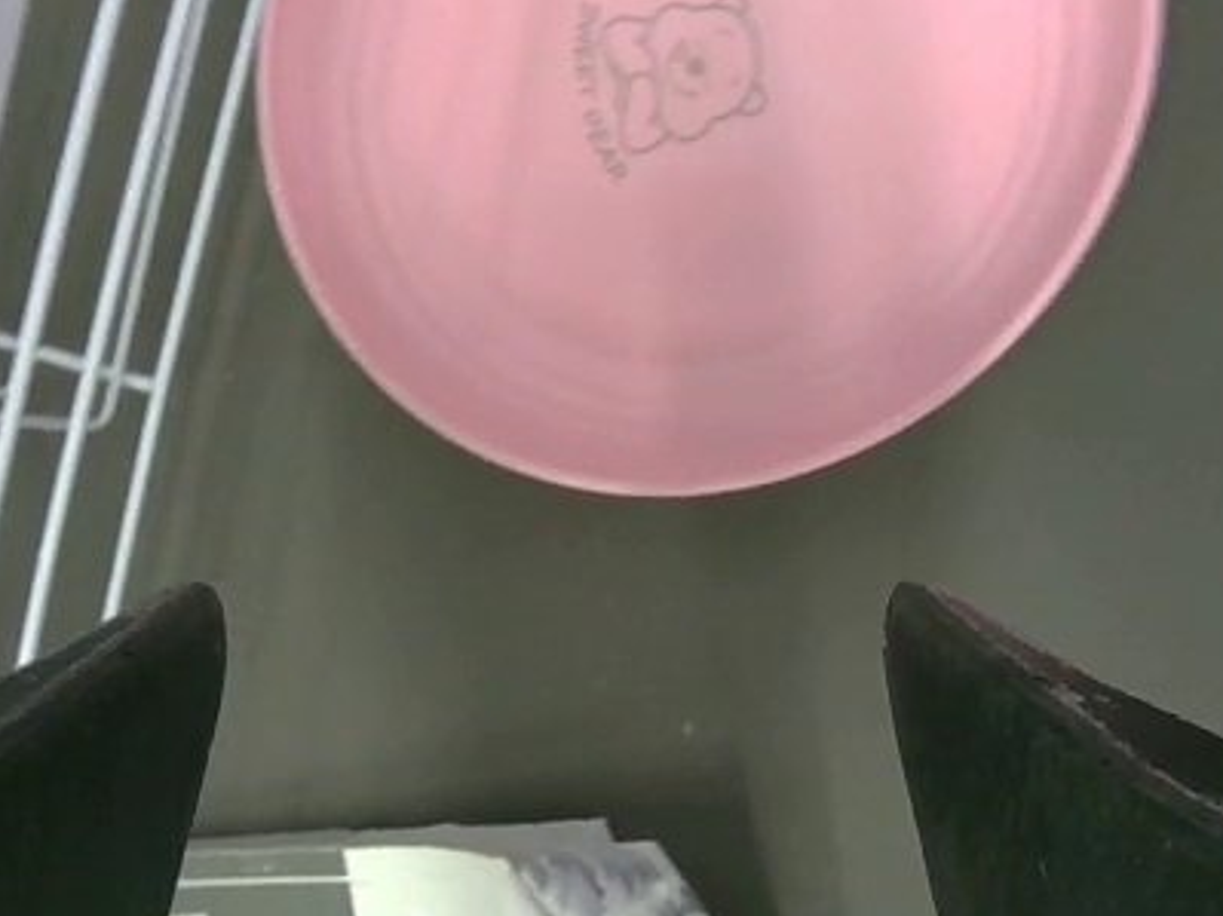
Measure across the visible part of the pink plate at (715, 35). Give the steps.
Physical span ≈ 19.3 cm
Opposite edges: (262, 96), (1147, 96)
Apparent span = 1147 - 262 = 885 px
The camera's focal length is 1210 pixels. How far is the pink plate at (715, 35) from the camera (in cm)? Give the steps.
Distance from the camera = focal length * physical span / apparent span = 1210 * 19.3 / 885 = 26.4 cm
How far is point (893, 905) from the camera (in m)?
0.262
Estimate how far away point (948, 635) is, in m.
0.126
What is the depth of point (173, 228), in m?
0.325
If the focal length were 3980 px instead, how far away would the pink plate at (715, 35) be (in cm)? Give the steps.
Distance from the camera = focal length * physical span / apparent span = 3980 * 19.3 / 885 = 86.8 cm
